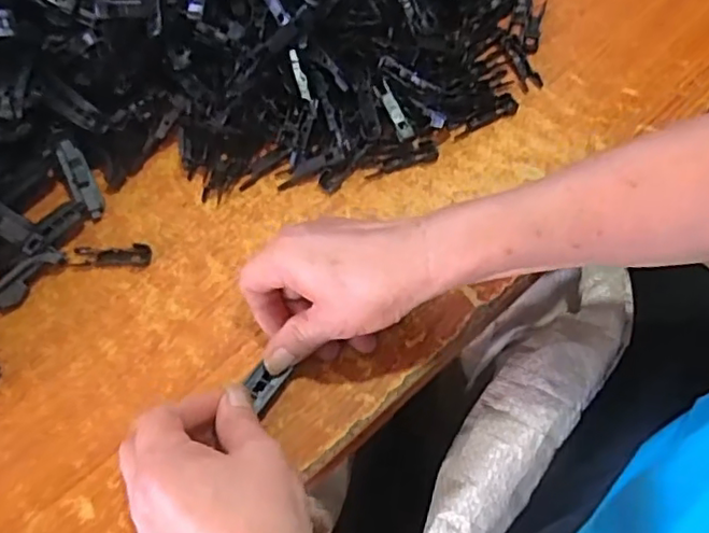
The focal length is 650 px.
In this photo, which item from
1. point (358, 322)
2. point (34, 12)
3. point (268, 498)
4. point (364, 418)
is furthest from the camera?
point (34, 12)

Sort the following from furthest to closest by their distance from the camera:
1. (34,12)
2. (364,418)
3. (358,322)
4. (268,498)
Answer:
(34,12), (364,418), (358,322), (268,498)

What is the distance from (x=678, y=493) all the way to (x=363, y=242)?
18.4cm

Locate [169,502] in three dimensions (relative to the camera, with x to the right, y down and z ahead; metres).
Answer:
(-0.085, 0.108, 0.304)

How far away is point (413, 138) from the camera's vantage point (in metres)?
0.47

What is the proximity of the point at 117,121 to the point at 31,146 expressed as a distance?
2.43 inches

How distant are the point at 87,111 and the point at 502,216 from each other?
0.31 metres

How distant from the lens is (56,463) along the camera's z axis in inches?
15.44

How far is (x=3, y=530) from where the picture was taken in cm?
37.7

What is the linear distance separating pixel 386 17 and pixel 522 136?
135 mm

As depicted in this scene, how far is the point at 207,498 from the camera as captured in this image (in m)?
0.30

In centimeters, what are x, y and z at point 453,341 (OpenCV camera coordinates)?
(6.2, 4.7, 40.7)

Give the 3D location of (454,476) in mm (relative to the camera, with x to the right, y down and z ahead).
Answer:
(70, 147, 459)

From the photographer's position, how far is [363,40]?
0.48 m

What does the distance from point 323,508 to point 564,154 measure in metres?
0.33

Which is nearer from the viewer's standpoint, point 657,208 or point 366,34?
point 657,208

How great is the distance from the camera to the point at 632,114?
1.519 ft

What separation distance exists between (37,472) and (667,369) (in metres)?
0.45

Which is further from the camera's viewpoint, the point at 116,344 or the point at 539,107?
the point at 539,107

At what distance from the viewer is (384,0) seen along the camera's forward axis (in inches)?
18.52

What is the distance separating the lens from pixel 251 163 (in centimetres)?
47.2

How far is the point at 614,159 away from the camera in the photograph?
1.061 feet
